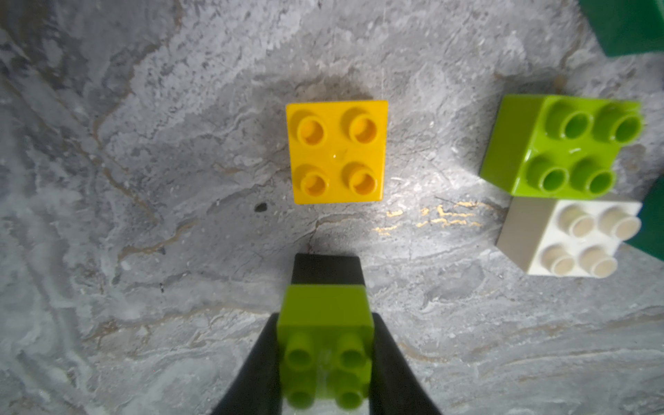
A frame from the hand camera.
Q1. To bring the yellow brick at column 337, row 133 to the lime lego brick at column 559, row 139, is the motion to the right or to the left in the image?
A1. right

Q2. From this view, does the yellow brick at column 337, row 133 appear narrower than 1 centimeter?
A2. no

